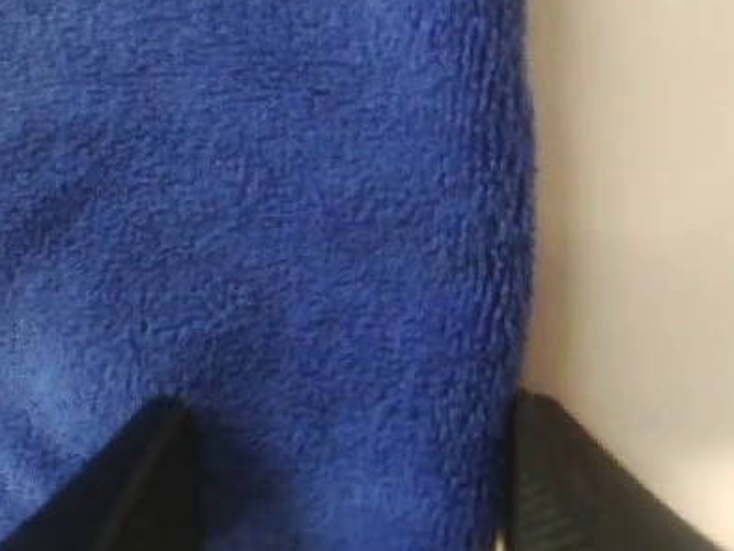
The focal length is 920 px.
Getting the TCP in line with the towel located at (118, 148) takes 1.2 in left and 1.5 in up.
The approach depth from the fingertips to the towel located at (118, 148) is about 0.7 in.
